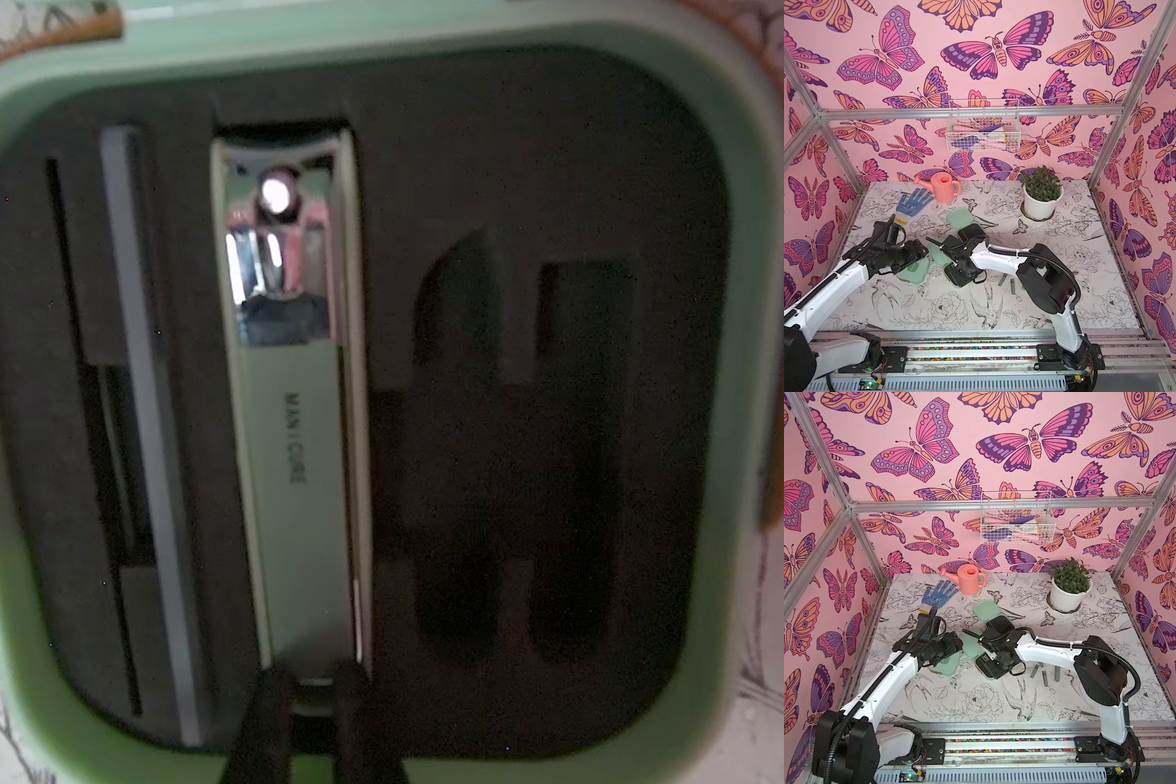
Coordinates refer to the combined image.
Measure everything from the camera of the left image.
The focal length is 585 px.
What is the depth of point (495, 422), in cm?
8.5
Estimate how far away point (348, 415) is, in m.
0.082
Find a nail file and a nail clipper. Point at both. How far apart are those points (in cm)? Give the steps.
Nail file: at (148, 435), depth: about 8.4 cm
Nail clipper: at (293, 416), depth: about 8.2 cm
Gap in the image plane: about 2.1 cm
Depth gap = 8.4 - 8.2 = 0.2 cm
Total distance = sqrt(gap in the image plane^2 + depth gap^2) = sqrt(2.1^2 + 0.2^2) = 2.1 cm
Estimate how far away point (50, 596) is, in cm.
9.2
